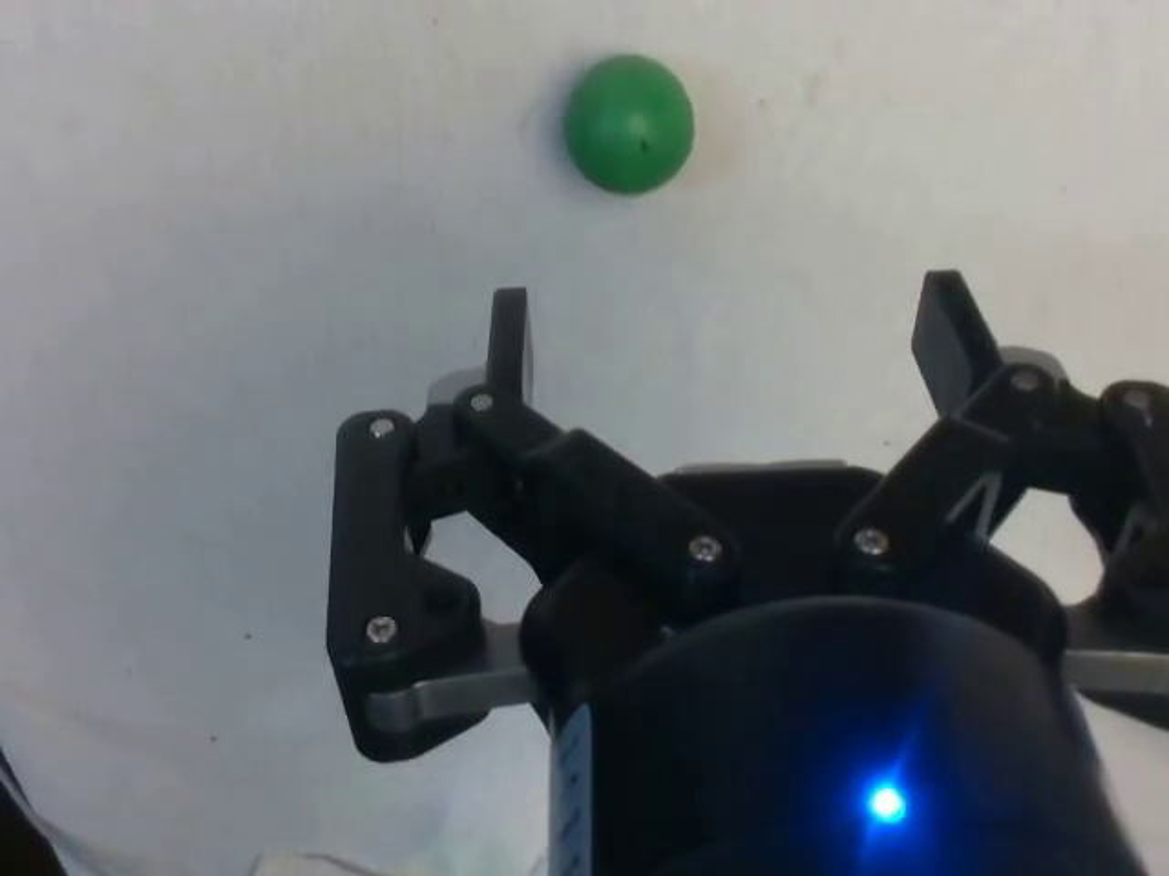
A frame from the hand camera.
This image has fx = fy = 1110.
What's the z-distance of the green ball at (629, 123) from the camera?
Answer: Approximately 13.6 in.
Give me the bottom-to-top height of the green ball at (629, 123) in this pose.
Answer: Approximately 1.6 in.
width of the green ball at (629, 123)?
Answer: Approximately 1.6 in.
